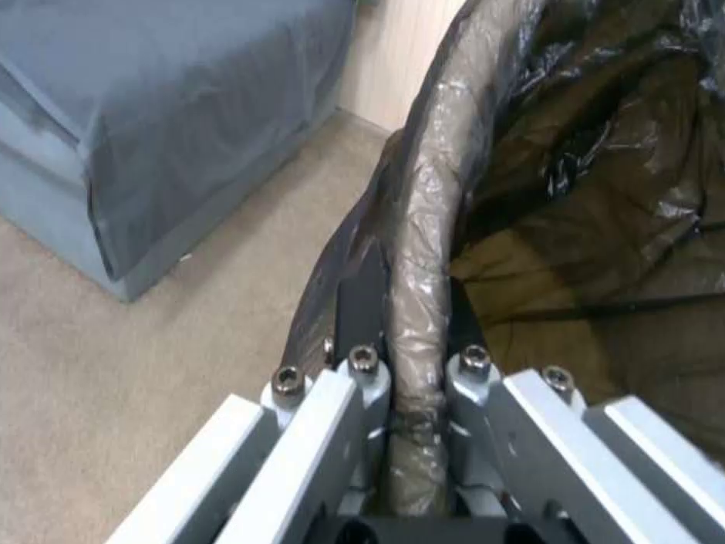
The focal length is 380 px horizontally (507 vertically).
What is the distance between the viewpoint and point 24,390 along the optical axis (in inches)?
20.24

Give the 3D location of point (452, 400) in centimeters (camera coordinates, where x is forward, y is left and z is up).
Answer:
(10.2, -2.4, -2.6)

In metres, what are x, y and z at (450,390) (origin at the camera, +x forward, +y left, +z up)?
(0.102, -0.024, -0.024)

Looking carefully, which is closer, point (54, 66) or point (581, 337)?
point (581, 337)

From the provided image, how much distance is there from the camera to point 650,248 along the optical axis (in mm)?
214

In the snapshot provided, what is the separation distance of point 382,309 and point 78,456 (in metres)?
0.55

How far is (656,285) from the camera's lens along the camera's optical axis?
21.4 centimetres

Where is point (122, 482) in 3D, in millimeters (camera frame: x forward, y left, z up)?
(473, 308, -203)

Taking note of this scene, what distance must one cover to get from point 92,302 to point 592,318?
0.70 meters

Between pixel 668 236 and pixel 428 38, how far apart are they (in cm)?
89.9

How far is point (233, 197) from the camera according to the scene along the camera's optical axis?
75.1 cm

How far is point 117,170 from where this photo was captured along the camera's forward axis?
1.517ft

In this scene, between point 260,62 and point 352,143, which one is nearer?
point 260,62

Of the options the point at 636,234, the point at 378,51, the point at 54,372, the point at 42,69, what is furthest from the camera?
the point at 378,51

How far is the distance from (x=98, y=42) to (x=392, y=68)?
74.3 centimetres

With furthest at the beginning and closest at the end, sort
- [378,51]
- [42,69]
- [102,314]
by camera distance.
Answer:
[378,51], [102,314], [42,69]

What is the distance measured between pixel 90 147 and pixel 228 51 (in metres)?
0.25

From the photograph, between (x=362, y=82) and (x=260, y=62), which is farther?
(x=362, y=82)

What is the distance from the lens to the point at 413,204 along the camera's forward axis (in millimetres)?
113

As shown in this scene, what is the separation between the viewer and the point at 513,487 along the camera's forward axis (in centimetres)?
8.6

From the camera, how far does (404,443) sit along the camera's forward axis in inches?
3.93

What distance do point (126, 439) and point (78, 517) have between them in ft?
0.27

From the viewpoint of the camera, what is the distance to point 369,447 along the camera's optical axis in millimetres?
98
